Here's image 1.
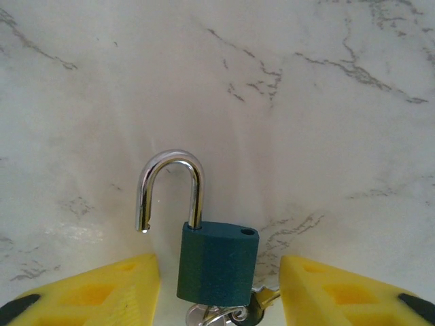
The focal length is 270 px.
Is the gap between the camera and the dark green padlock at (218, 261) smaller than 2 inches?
no

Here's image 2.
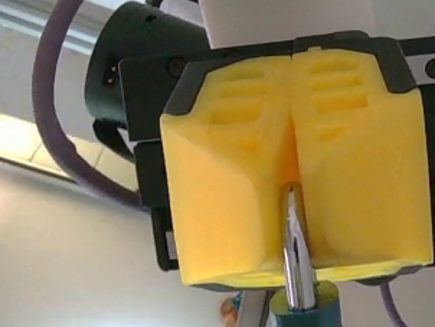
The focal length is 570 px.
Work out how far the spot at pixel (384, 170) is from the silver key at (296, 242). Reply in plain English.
It comes to 0.8 inches.

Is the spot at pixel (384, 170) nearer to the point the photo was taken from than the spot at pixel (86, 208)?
yes

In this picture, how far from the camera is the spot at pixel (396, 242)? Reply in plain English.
It's roughly 3.7 inches from the lens.

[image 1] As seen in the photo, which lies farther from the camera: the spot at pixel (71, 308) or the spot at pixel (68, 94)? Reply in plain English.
Looks like the spot at pixel (68, 94).

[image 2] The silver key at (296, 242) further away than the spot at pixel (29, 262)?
no

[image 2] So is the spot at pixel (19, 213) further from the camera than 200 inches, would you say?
no

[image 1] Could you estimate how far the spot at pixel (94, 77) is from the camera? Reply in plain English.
About 3.2 inches from the camera.

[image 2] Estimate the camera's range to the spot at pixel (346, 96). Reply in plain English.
About 4.2 inches.

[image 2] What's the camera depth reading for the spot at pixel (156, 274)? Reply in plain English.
Somewhere near 120.7 inches.

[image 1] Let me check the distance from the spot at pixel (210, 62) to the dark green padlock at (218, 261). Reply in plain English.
roughly 2.4 inches

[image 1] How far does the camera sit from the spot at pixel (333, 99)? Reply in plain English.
The camera is 3.4 inches from the spot at pixel (333, 99).

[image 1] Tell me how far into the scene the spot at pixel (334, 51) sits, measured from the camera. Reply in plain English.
It's roughly 3.3 inches from the lens.

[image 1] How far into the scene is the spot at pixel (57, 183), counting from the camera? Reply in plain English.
Somewhere near 3.4 inches.

